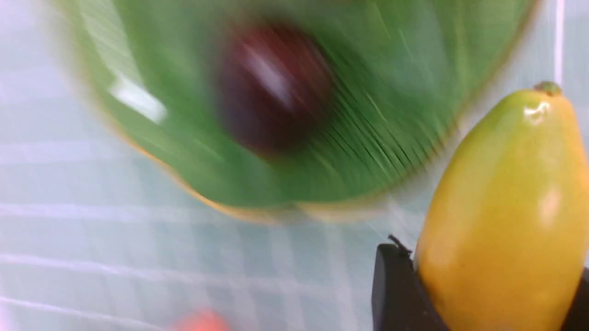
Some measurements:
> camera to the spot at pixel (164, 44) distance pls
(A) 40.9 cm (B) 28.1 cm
(B)
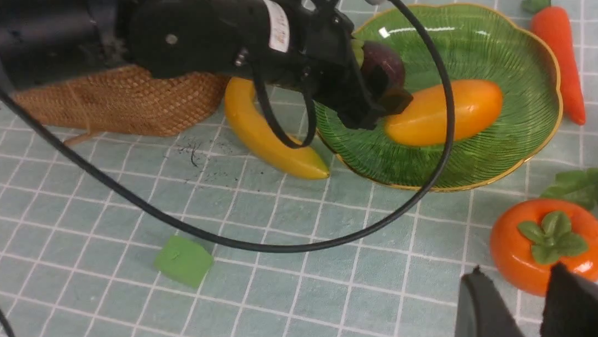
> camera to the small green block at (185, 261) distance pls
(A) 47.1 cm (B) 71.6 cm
(A)
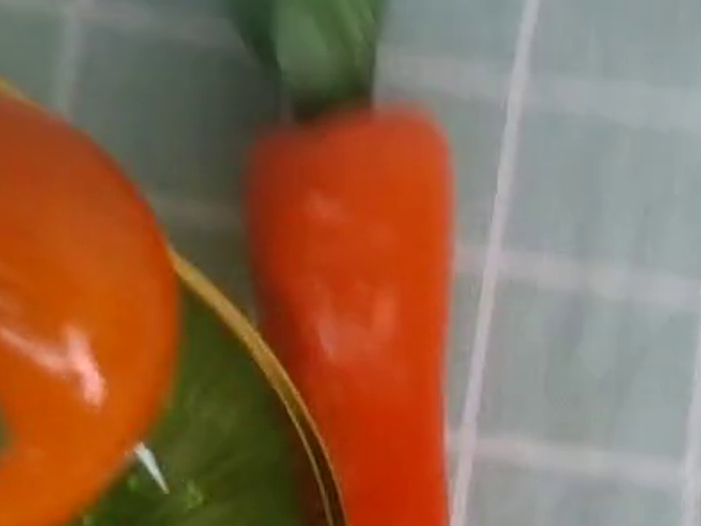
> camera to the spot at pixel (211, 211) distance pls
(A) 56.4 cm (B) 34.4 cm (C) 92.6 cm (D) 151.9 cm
(B)
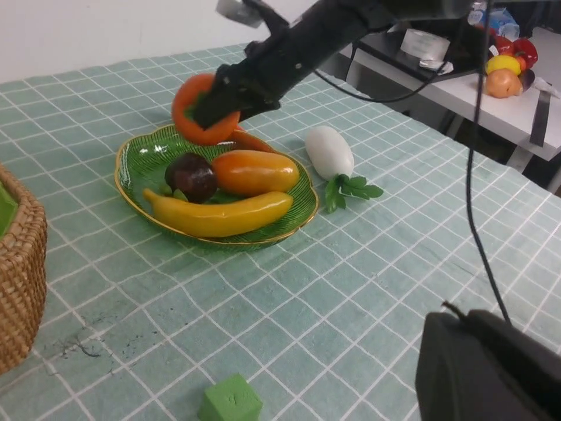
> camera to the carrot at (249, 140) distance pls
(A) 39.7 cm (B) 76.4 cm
(B)
